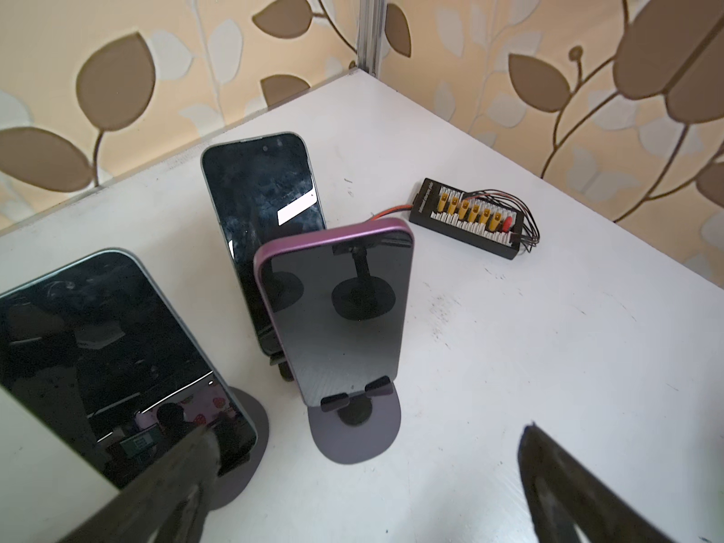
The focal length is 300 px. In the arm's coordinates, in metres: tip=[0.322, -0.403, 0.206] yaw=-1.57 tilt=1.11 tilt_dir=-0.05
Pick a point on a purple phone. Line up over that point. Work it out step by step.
Purple phone: pixel (341, 319)
Going straight down, the gripper lands at: (347, 483)
Offset right in the image ≈ -0.011 m
Offset up in the image ≈ 0.060 m
Image right, in the arm's axes = (cos(yaw), sin(yaw)) = (cos(-1.57), sin(-1.57)) = (0.001, -1.000)
Image up, in the arm's axes = (-sin(yaw), cos(yaw)) = (1.000, 0.001)
Move = offset right · image right + offset up · image up = -0.011 · (0.001, -1.000) + 0.060 · (1.000, 0.001) = (0.060, 0.011) m
Goal = tip + move = (0.322, -0.403) + (0.060, 0.011) = (0.382, -0.392) m
Distance to move = √(0.060² + 0.011²) = 0.061 m
Already lined up (within 0.02 m)? 0.061 ≥ 0.02, so no
